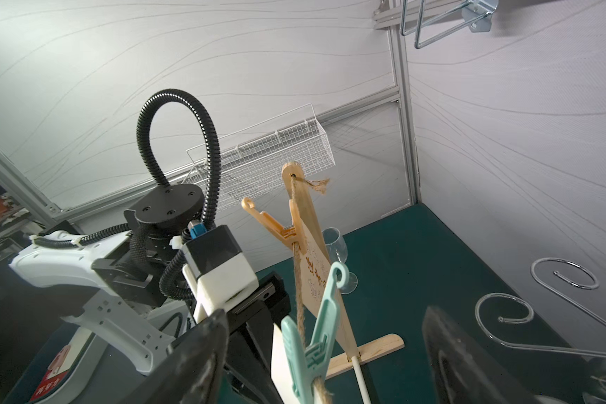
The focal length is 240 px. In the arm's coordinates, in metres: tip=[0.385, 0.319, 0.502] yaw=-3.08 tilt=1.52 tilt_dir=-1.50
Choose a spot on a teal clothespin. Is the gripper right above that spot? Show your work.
Teal clothespin: pixel (309, 362)
Where the gripper would land: below the image
Gap right in the image ≈ -0.018 m
Gap up in the image ≈ 0.007 m
Image right, in the arm's axes = (cos(yaw), sin(yaw)) = (cos(-3.08), sin(-3.08)) = (-0.998, -0.062)
Image up, in the arm's axes = (-sin(yaw), cos(yaw)) = (0.062, -0.998)
Move = gap right × image right + gap up × image up = -0.018 × (-0.998, -0.062) + 0.007 × (0.062, -0.998) = (0.018, -0.006) m
New position = tip + move = (0.385, 0.319) + (0.018, -0.006) = (0.403, 0.313) m
Length of the move = √(0.018² + (-0.006)²) = 0.019 m
Lined up (within 0.02 m)? 0.019 < 0.02, so yes
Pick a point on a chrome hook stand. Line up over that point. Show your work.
Chrome hook stand: pixel (477, 6)
Where the gripper would land: below the image
Gap right in the image ≈ 0.229 m
Gap up in the image ≈ 0.335 m
Image right, in the arm's axes = (cos(yaw), sin(yaw)) = (cos(-3.08), sin(-3.08)) = (-0.998, -0.062)
Image up, in the arm's axes = (-sin(yaw), cos(yaw)) = (0.062, -0.998)
Move = gap right × image right + gap up × image up = 0.229 × (-0.998, -0.062) + 0.335 × (0.062, -0.998) = (-0.208, -0.349) m
New position = tip + move = (0.385, 0.319) + (-0.208, -0.349) = (0.177, -0.030) m
Length of the move = √((-0.208)² + (-0.349)²) = 0.406 m
Lined up before moving (within 0.02 m)? 0.406 ≥ 0.02, so no
